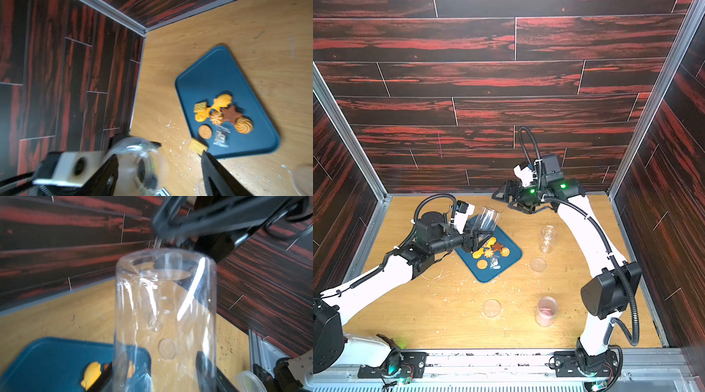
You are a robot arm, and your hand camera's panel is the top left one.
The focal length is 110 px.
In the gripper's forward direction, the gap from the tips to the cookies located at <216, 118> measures 21.6 cm.
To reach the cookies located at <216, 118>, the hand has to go right.
